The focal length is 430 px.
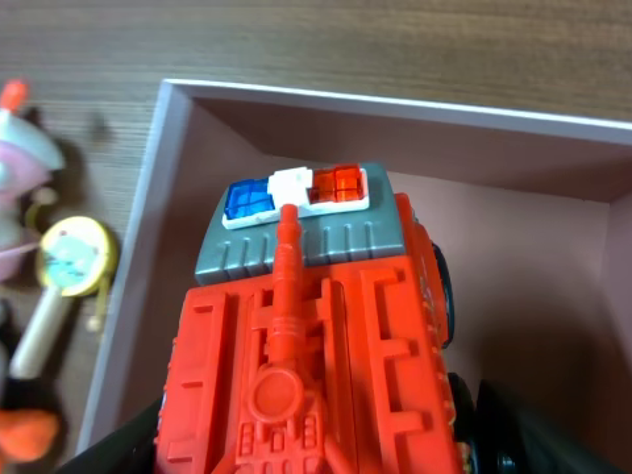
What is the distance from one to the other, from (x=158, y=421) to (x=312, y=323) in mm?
30

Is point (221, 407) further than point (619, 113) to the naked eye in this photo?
No

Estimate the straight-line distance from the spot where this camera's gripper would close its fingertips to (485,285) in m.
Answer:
0.14

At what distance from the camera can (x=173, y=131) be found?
16.8cm

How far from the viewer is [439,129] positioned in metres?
0.15

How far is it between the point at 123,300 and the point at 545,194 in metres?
0.20

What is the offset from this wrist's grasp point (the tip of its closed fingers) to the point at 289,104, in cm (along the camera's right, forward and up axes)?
(-1.8, 6.6, 8.4)

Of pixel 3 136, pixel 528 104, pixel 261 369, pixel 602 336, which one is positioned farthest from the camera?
pixel 3 136

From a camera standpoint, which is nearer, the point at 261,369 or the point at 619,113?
the point at 261,369

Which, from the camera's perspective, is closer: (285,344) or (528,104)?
(285,344)

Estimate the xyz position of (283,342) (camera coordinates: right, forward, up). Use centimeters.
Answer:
(-0.5, 6.3, -1.5)

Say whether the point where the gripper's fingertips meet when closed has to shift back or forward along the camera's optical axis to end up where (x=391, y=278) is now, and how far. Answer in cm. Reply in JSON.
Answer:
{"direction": "back", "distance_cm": 2.3}

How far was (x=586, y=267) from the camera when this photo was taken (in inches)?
7.76

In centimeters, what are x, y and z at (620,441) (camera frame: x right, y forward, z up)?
(11.6, 15.2, -7.8)

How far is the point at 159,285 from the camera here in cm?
17.6

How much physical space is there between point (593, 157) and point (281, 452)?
147 millimetres

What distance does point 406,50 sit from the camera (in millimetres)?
238

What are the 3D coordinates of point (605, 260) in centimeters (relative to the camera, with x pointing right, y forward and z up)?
(14.0, 19.4, -1.1)

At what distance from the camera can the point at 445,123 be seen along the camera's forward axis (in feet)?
0.47

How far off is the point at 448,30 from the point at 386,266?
0.21 metres

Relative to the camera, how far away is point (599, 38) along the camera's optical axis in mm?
208

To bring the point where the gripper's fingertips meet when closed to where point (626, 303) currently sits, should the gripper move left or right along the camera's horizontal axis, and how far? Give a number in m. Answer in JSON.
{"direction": "right", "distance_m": 0.120}

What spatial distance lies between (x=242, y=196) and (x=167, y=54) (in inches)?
9.21

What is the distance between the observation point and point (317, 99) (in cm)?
15.2

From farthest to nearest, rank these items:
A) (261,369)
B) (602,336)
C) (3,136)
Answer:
(3,136), (602,336), (261,369)

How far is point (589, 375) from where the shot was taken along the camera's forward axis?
19.1 centimetres
